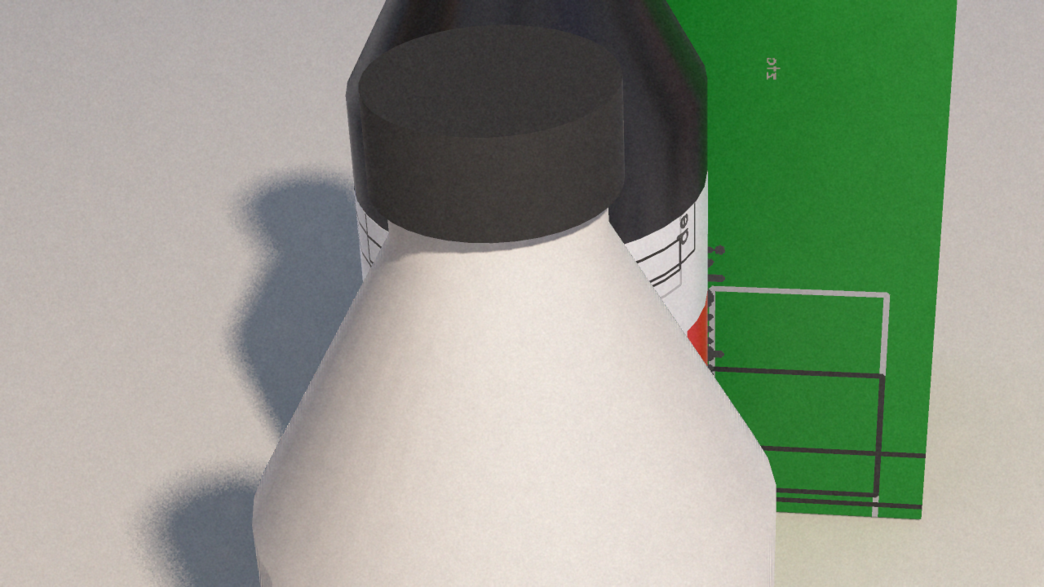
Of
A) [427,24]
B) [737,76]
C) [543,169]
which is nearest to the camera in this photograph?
[543,169]

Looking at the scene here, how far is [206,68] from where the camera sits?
70.2cm

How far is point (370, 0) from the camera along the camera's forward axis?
2.452 feet

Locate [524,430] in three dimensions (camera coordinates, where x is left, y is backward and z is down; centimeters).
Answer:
(0.0, -23.4, 1.5)

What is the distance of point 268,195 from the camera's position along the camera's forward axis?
62.1 cm

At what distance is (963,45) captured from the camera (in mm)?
692

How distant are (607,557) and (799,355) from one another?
0.222 m

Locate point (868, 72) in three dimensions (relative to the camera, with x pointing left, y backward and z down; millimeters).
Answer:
(-70, -416, -44)

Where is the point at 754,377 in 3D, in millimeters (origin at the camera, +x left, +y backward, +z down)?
(-51, -457, 18)

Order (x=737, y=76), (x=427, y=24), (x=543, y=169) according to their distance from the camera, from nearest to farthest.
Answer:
(x=543, y=169), (x=427, y=24), (x=737, y=76)

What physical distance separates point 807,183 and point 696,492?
19.6 cm

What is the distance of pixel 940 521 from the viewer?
1.544ft

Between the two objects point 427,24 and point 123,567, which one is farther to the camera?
point 123,567

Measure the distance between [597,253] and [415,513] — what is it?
37 millimetres

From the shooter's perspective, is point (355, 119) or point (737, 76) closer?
point (355, 119)

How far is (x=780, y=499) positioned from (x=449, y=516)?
0.248 meters

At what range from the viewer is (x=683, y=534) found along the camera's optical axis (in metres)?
0.242

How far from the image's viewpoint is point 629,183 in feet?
1.159

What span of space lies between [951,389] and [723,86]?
133mm

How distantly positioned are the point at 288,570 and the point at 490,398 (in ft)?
0.117

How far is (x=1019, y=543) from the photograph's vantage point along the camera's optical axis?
0.462 metres

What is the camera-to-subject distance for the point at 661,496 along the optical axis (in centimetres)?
24.0

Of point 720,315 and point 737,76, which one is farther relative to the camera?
point 720,315
